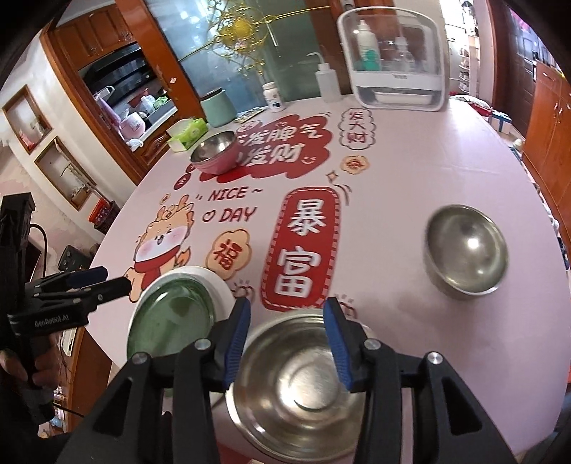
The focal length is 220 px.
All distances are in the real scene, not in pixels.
The distance separating the spot at <198, 137> and the spot at <379, 218> is roughly 69.0 cm.
The depth of the spot at <251, 368> is 19.0 cm.
The range from the camera to the spot at <200, 354> is 7.0 cm.
